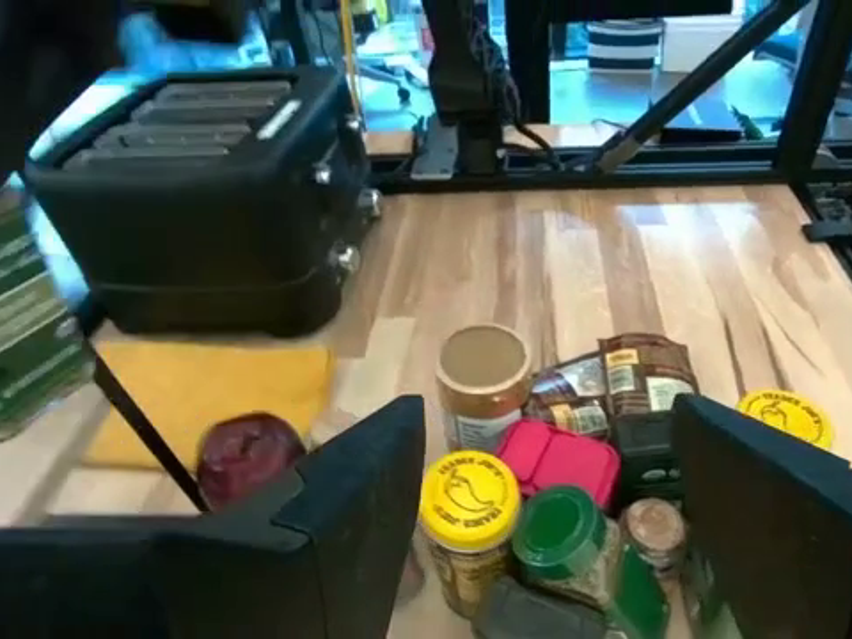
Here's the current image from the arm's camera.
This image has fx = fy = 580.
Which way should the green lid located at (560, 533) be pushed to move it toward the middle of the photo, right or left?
left
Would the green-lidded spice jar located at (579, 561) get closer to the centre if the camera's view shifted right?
yes
